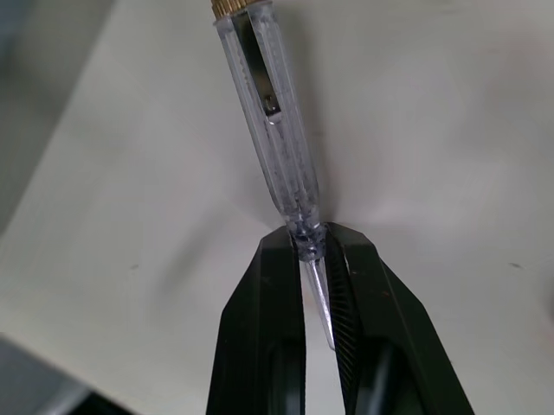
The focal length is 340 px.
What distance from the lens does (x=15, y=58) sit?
0.086 metres

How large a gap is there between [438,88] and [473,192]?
1.20 inches

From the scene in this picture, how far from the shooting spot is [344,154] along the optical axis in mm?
91

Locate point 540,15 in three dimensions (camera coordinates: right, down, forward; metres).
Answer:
(0.059, -0.044, 0.076)

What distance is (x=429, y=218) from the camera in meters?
0.096

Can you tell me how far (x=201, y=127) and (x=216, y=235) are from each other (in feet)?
0.109

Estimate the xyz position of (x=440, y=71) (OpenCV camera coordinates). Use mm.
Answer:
(39, -33, 82)

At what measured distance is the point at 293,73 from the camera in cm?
8.3

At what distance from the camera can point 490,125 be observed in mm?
85

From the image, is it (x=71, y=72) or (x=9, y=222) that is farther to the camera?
(x=9, y=222)

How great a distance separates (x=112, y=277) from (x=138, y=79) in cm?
6.7

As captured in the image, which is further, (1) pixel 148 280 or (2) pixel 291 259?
(1) pixel 148 280

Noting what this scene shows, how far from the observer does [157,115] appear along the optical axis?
0.299 feet

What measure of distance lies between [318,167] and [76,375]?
131 mm

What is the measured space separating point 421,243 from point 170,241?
0.252 ft

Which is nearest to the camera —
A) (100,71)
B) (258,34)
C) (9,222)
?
(258,34)

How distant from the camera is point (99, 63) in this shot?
0.287 ft

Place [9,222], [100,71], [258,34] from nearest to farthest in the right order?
1. [258,34]
2. [100,71]
3. [9,222]

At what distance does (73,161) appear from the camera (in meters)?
0.099

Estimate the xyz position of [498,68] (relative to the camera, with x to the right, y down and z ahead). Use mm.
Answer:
(52, -34, 80)

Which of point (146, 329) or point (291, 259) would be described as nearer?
point (291, 259)

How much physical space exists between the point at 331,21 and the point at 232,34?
0.026 metres

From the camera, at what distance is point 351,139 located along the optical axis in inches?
3.50
